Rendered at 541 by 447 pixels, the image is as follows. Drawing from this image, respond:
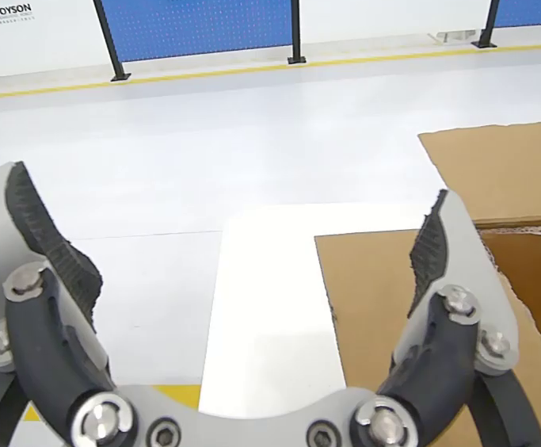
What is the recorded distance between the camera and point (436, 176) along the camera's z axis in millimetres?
1740

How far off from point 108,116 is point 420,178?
6.320ft

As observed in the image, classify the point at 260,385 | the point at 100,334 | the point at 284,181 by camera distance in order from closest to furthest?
1. the point at 260,385
2. the point at 100,334
3. the point at 284,181

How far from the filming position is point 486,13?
2.660 metres

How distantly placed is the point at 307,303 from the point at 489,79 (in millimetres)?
2634

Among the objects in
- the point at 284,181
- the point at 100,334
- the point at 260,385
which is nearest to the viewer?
the point at 260,385

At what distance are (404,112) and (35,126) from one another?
7.742ft

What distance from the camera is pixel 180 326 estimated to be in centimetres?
123.0

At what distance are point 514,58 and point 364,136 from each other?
5.319ft

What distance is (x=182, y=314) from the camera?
126.3cm

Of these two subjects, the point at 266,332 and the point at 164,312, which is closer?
the point at 266,332

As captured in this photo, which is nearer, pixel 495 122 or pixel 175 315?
pixel 175 315

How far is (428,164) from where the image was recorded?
181.8 centimetres

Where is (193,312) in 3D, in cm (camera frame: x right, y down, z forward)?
(-25.3, 29.2, 127.3)

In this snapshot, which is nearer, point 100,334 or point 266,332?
point 266,332

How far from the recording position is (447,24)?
2.707 meters

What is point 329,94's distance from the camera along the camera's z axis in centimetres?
243.1

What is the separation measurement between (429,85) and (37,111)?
8.927ft

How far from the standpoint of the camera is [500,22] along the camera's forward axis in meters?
2.711

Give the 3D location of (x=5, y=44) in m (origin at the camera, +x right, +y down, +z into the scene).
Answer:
(-2.096, -1.394, 2.640)

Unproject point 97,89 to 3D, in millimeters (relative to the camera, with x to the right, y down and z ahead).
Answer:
(-1337, -1025, 2737)

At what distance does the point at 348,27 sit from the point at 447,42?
36.18 inches

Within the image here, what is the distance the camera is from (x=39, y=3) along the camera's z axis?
2.457 meters
